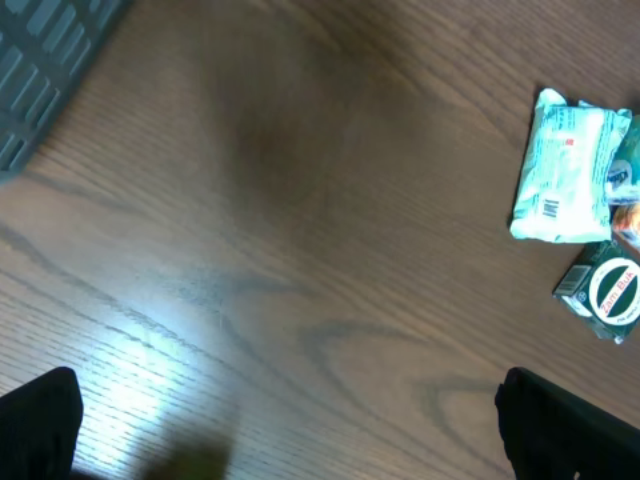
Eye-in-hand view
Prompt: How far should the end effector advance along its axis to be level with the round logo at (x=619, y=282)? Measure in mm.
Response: The forward offset of the round logo at (x=619, y=282) from the gripper's fingertips along the approach axis is 235 millimeters.

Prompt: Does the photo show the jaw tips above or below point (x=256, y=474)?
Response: The jaw tips appear above point (x=256, y=474) in the photo.

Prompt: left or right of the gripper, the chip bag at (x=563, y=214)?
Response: Relative to my fingers, the chip bag at (x=563, y=214) is on my right.

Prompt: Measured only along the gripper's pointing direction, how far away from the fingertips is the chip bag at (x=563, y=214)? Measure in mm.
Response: The fingertips would draw level with the chip bag at (x=563, y=214) after a forward move of 248 millimeters.

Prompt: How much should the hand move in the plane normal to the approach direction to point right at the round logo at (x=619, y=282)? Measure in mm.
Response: Aligning the claw with the round logo at (x=619, y=282) in the gripper frame takes 277 millimeters to the right and 115 millimeters down.

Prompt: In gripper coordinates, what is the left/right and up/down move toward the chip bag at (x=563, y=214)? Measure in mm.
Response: To center the chip bag at (x=563, y=214) on the tool axis, the gripper moves 222 millimeters to the right and 60 millimeters down.

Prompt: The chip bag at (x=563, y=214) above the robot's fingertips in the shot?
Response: Yes.

